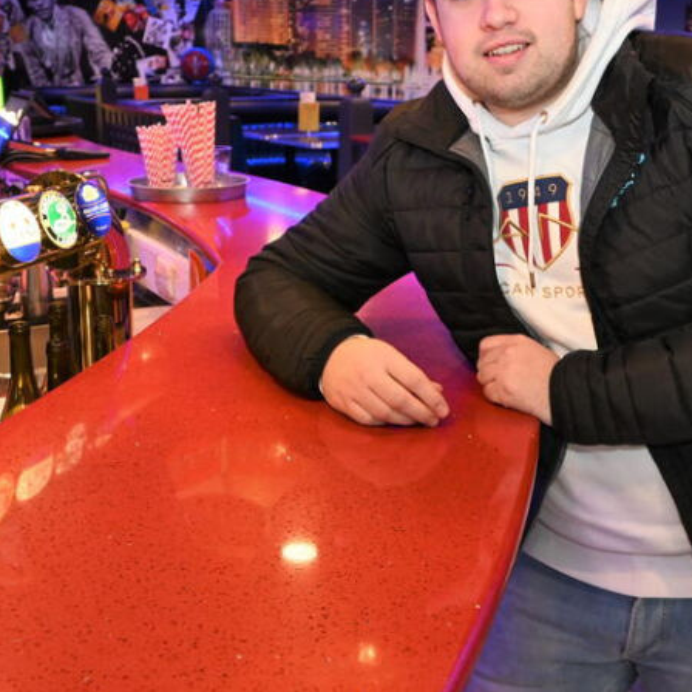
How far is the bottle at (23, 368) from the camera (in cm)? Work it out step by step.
Edge pixels: (18, 318), (11, 415)
True size ≈ 14.7 cm
Size in the image = sqrt((18 - 11)^2 + (415 - 318)^2) = 97 px
Focal length ≈ 970 px
Depth = focal length * true size / size in the image = 970 * 14.7 / 97 = 147.0 cm
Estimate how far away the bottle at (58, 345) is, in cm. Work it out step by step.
Edge pixels: (59, 299), (59, 386)
True size ≈ 13.5 cm
Size in the image = 386 - 299 = 87 px
Depth = focal length * true size / size in the image = 970 * 13.5 / 87 = 150.5 cm
